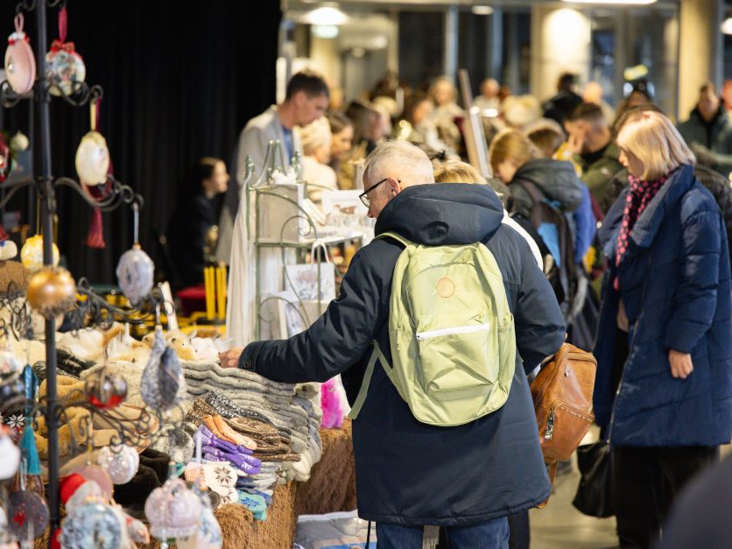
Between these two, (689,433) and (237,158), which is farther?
(237,158)

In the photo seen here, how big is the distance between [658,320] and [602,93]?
19888 mm

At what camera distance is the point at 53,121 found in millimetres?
12624

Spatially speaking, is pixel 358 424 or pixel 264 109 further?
pixel 264 109

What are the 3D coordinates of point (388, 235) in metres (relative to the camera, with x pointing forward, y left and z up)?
(4.28, -0.05, 0.08)

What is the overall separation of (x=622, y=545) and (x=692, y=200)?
141 centimetres

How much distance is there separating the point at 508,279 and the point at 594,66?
70.5 ft

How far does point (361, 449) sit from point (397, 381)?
22 centimetres

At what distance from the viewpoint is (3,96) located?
3532 millimetres

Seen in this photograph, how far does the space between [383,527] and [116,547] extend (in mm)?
1164

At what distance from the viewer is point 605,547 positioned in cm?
700

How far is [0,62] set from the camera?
10903 millimetres

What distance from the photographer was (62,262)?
11.0 metres

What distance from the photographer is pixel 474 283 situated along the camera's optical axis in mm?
4194

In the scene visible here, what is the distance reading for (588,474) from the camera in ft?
22.4

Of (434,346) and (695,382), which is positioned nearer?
(434,346)

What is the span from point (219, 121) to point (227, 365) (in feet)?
33.2

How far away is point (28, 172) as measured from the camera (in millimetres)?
9581

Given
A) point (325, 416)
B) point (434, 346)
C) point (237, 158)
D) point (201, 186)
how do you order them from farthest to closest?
point (201, 186) > point (237, 158) > point (325, 416) > point (434, 346)

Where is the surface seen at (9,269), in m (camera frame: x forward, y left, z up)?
(5.63, 1.03, 0.02)

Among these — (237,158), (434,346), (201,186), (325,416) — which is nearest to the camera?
(434,346)

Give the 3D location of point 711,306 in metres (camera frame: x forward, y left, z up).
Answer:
(6.02, -1.07, -0.10)

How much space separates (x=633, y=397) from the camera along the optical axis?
6266mm
